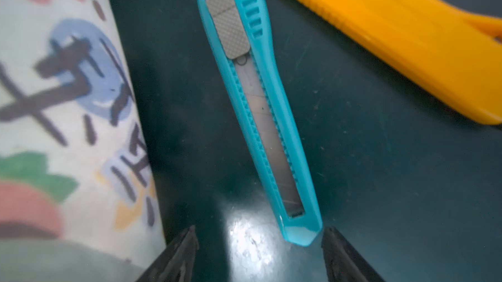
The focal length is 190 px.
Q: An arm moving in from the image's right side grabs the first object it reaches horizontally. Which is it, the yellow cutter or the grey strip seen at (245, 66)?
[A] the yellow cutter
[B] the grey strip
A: [A] the yellow cutter
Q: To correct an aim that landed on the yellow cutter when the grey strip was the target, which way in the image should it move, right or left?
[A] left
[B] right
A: [A] left
